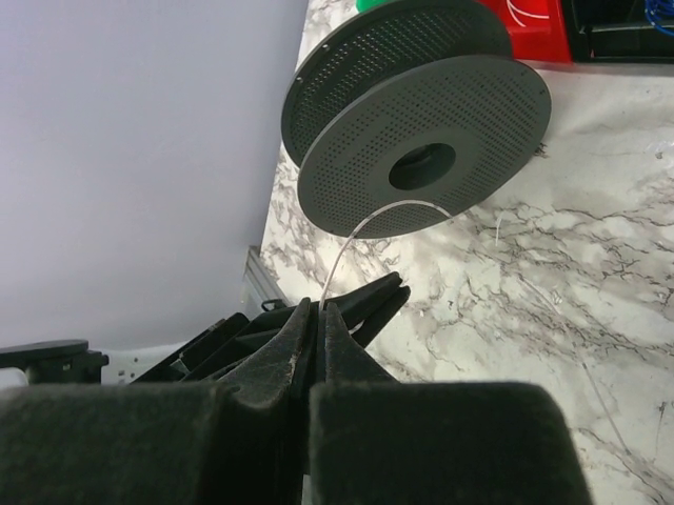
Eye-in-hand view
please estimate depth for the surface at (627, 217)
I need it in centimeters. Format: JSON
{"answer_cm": 28.9}
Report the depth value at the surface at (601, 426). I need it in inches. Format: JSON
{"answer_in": 11.9}
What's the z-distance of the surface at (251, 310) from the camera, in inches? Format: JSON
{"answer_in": 37.2}
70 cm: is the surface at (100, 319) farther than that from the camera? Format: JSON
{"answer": true}
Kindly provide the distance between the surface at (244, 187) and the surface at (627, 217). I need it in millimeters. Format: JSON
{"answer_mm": 718}
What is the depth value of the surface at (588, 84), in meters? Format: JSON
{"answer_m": 0.312}
